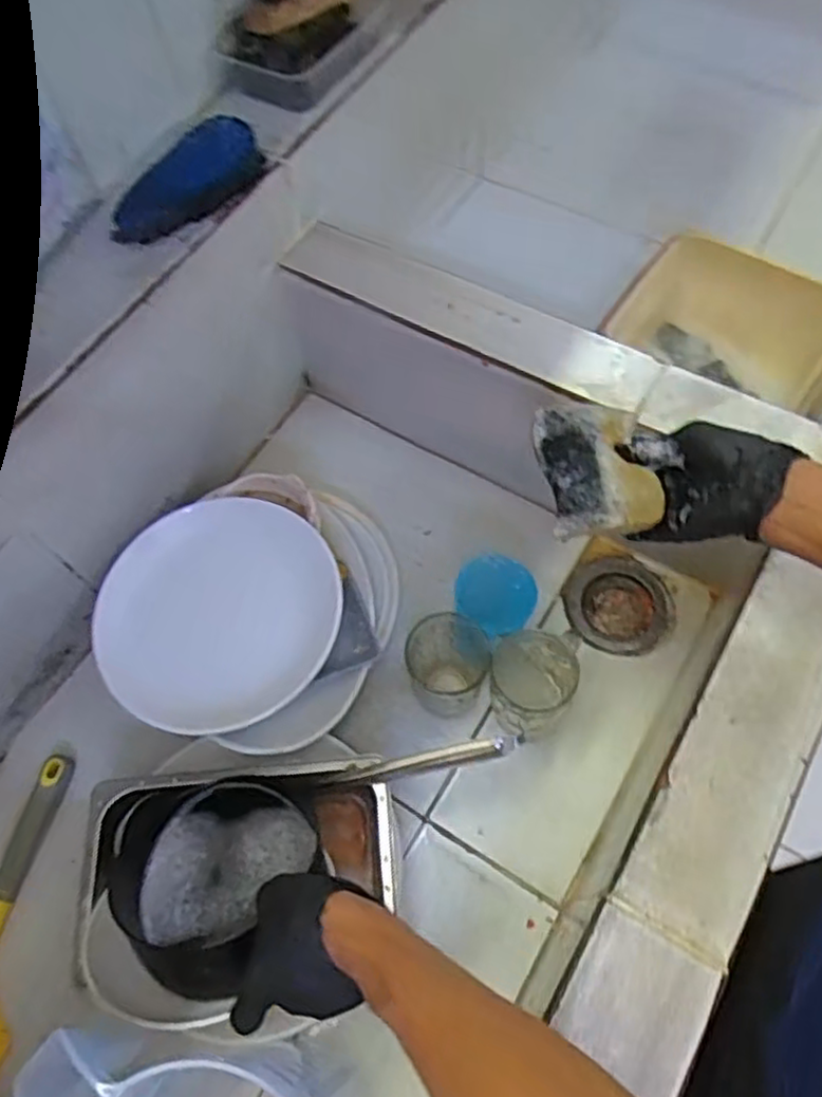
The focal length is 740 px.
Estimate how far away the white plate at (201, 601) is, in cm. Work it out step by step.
Opposite edges: (92, 616), (342, 616)
Physical span parallel to the image plane ≈ 22.6 cm
Span in pixels = 342 - 92 = 250 px
Distance = focal length * physical span / span in pixels = 740 * 22.6 / 250 = 66.9 cm
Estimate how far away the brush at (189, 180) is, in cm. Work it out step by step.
Opposite edges: (111, 238), (257, 139)
Physical span parallel to the image plane ≈ 15.5 cm
Span in pixels = sqrt((257 - 111)^2 + (238 - 139)^2) = 176 px
Distance = focal length * physical span / span in pixels = 740 * 15.5 / 176 = 65.2 cm
